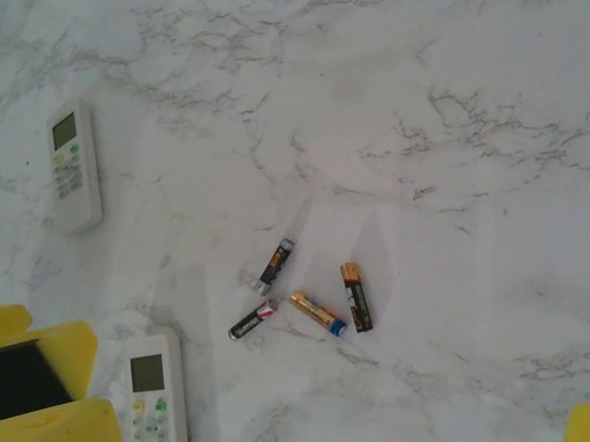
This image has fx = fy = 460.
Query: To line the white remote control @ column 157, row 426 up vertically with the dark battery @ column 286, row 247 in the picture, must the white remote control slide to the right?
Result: yes
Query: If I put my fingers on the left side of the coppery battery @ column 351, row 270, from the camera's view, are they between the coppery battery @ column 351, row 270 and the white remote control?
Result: yes
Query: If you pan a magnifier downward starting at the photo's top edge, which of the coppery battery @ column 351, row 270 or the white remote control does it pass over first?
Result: the coppery battery
